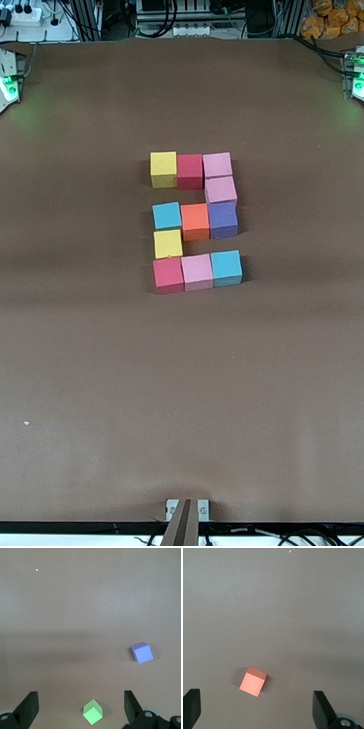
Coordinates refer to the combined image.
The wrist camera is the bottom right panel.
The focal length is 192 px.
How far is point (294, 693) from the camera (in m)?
0.645
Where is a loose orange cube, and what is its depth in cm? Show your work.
Pixel: (253, 681)
Endpoints: (248, 693), (258, 669)
Apparent size = √((258 - 248)² + (693 - 669)²) = 26 px
Actual size ≈ 8.1 cm
Distance from the camera = focal length × actual size / apparent size = 192 × 8.1 / 26 = 59.8 cm
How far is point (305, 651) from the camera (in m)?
0.625
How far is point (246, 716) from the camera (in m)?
0.668
